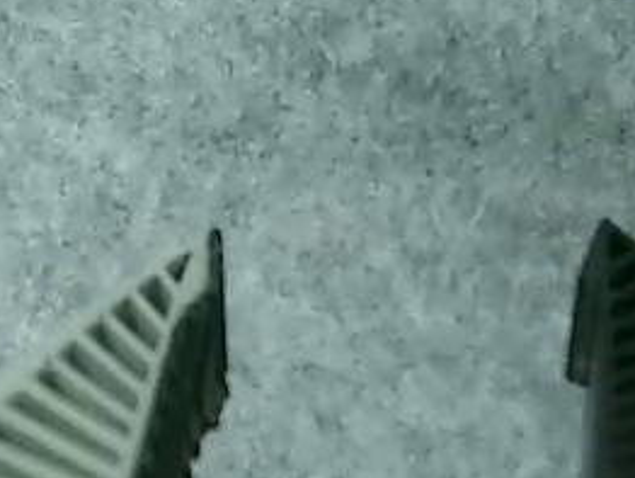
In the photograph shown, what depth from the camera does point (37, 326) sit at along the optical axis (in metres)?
0.189

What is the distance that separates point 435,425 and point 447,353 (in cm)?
1.3

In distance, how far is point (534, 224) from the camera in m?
0.193

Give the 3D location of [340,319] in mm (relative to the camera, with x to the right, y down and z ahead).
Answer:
(4, 14, 192)

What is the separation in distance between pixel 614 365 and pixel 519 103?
0.305ft

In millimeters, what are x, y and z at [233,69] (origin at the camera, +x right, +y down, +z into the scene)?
(-14, -28, 184)

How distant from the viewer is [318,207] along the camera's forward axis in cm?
18.9

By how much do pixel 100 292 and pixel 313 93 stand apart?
0.049 meters

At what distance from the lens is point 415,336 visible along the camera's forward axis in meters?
0.194

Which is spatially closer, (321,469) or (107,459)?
(107,459)

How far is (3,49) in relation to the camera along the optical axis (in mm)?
180

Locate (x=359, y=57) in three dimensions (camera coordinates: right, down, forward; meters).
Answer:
(0.007, -0.031, 0.186)

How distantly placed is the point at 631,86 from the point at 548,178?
0.022 m

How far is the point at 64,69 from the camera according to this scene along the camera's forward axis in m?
0.181

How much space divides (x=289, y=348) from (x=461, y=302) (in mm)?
31

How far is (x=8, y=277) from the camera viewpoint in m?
0.187

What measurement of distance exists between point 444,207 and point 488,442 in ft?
0.137

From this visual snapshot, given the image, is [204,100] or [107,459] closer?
[107,459]

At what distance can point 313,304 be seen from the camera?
0.628 feet

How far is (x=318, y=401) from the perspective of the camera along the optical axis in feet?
0.638
